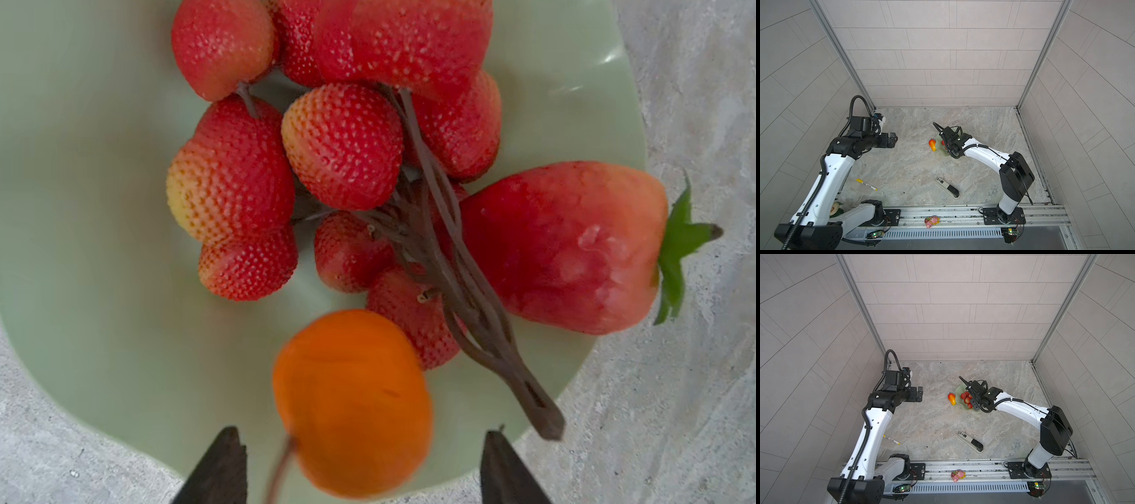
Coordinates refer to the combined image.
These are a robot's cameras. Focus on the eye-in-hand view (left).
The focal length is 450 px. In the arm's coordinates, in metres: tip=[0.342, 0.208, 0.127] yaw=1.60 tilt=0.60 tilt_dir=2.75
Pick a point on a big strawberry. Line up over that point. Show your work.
Big strawberry: at (564, 244)
Where the gripper would land: (318, 324)
Error right in the image ~ 0.077 m
Error up in the image ~ 0.037 m
Image right, in the arm's axes = (cos(yaw), sin(yaw)) = (cos(1.60), sin(1.60)) = (-0.029, 1.000)
Image up, in the arm's axes = (-sin(yaw), cos(yaw)) = (-1.000, -0.029)
Move = error right * image right + error up * image up = 0.077 * (-0.029, 1.000) + 0.037 * (-1.000, -0.029) = (-0.039, 0.076) m
Goal = tip + move = (0.342, 0.208) + (-0.039, 0.076) = (0.303, 0.284) m
Distance to move = sqrt((-0.039)**2 + 0.076**2) = 0.085 m
Lined up before the move (within 0.02 m)? 0.085 >= 0.02, so no
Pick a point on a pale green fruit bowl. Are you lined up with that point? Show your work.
Pale green fruit bowl: at (89, 135)
Where the gripper would land: (318, 324)
Error right in the image ~ -0.081 m
Error up in the image ~ 0.069 m
Image right, in the arm's axes = (cos(yaw), sin(yaw)) = (cos(1.60), sin(1.60)) = (-0.029, 1.000)
Image up, in the arm's axes = (-sin(yaw), cos(yaw)) = (-1.000, -0.029)
Move = error right * image right + error up * image up = -0.081 * (-0.029, 1.000) + 0.069 * (-1.000, -0.029) = (-0.067, -0.083) m
Goal = tip + move = (0.342, 0.208) + (-0.067, -0.083) = (0.275, 0.125) m
Distance to move = sqrt((-0.067)**2 + (-0.083)**2) = 0.107 m
Lined up (within 0.02 m)? 0.107 >= 0.02, so no
